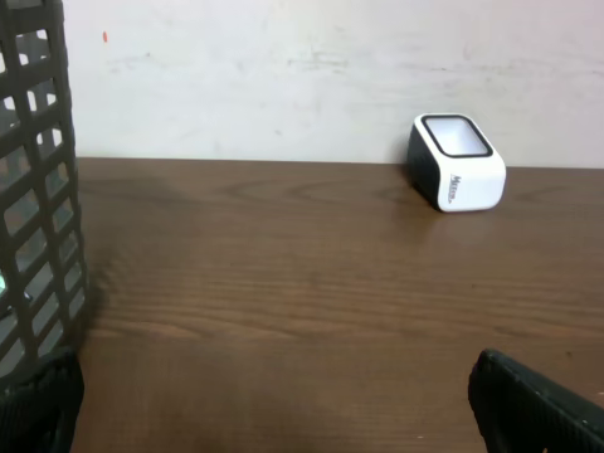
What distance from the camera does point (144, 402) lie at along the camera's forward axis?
26.0cm

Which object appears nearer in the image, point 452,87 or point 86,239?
point 86,239

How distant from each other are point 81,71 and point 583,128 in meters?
0.727

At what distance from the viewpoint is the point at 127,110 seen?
1.832ft

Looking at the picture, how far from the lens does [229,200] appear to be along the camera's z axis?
499 mm

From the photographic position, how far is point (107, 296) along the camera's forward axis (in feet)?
1.115

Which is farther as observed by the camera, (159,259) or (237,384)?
(159,259)

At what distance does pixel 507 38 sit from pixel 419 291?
0.394 metres

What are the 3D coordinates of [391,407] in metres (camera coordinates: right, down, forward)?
(0.059, 0.120, 0.275)

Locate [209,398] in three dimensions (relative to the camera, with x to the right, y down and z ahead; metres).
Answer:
(-0.062, 0.114, 0.267)

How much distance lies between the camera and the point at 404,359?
0.310 metres

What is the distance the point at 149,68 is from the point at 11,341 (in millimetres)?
446

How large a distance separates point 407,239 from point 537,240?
150 millimetres

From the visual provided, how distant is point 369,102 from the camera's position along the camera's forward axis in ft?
1.919

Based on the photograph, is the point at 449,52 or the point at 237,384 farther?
the point at 449,52

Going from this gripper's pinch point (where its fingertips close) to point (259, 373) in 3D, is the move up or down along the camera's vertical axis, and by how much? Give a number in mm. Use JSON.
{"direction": "down", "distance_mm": 70}

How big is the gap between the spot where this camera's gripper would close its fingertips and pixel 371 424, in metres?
0.197

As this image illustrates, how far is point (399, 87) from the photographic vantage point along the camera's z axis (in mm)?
578

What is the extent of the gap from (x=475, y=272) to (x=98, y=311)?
0.347 meters

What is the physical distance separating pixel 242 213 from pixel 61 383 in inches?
15.49

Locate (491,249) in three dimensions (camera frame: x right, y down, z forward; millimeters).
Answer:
(201, 25, 449)

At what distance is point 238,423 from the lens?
25.4 centimetres

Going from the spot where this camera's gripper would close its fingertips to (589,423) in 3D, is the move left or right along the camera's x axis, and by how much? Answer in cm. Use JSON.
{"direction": "right", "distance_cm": 5.2}

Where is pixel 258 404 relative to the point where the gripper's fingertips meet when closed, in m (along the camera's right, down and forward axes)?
(-0.021, 0.083, 0.172)

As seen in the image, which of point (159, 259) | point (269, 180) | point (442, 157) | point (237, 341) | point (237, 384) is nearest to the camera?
point (237, 384)

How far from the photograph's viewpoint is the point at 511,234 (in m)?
0.479

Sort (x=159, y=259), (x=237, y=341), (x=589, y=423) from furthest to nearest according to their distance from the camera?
1. (x=159, y=259)
2. (x=237, y=341)
3. (x=589, y=423)
